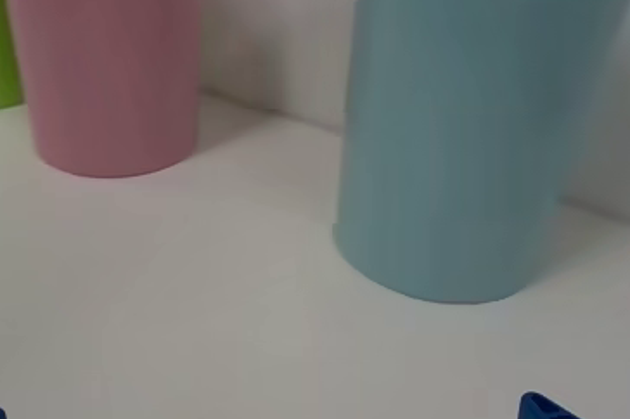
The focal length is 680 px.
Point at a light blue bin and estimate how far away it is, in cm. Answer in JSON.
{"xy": [494, 101], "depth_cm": 36.6}
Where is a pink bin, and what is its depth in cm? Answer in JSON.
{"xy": [102, 14], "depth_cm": 49.4}
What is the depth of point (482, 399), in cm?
38.5
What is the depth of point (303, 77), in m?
0.652
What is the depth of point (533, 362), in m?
0.411
